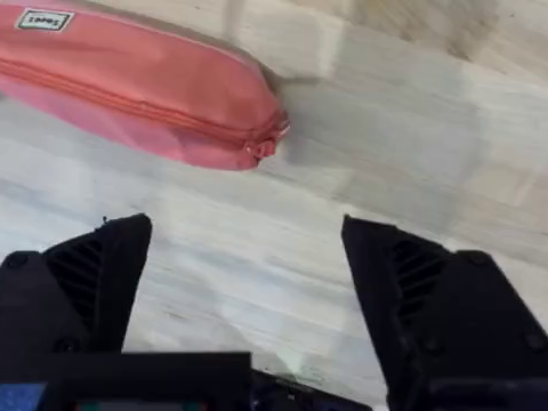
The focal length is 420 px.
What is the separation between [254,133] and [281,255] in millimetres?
165

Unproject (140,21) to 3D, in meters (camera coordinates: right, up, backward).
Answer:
(-0.101, 0.140, -0.309)

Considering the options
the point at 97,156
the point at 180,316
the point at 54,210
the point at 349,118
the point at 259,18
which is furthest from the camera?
the point at 180,316

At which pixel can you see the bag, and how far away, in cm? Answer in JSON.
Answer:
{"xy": [103, 85], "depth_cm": 25.8}

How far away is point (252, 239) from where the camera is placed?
40.0 centimetres

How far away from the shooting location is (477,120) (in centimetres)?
32.5

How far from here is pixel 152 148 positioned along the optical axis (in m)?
0.284

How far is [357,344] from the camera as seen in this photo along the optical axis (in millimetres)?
454

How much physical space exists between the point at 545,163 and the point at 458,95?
0.090m

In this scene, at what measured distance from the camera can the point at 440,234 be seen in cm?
37.8

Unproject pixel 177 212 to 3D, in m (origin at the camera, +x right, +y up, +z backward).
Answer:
(-0.092, -0.007, -0.393)

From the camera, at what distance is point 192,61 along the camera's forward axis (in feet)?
0.903

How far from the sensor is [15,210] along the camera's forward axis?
1.345 ft

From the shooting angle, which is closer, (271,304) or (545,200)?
(545,200)

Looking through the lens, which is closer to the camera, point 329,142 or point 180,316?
point 329,142

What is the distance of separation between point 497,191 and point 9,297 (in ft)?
1.151

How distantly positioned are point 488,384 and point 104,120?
0.255 metres

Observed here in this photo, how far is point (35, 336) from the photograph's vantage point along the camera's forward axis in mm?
105
